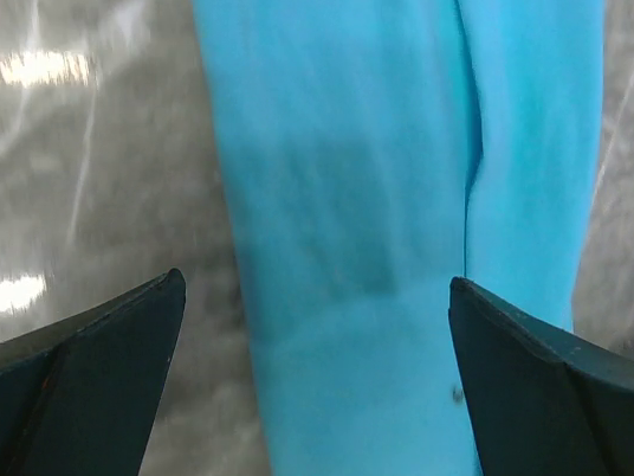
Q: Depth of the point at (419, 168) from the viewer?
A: About 8 in.
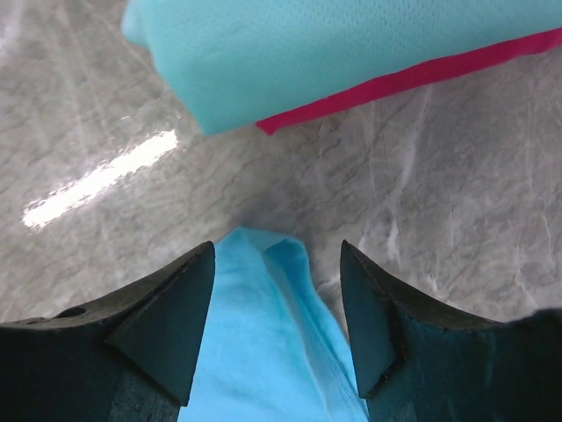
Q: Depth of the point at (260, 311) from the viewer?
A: About 7 in.
